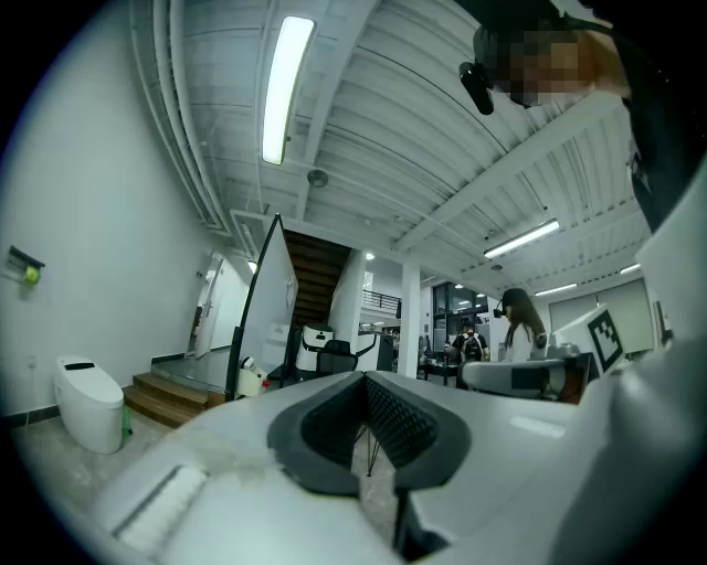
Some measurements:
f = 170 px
The depth of point (494, 283) is 3.7 m.
The 3D distance between point (222, 181) and point (339, 305) comes to 2.7 m.
Of the pair point (339, 305) and point (371, 246), the one farther out is point (339, 305).
When point (281, 322) and point (383, 221) are compared by camera distance, the farther is point (383, 221).
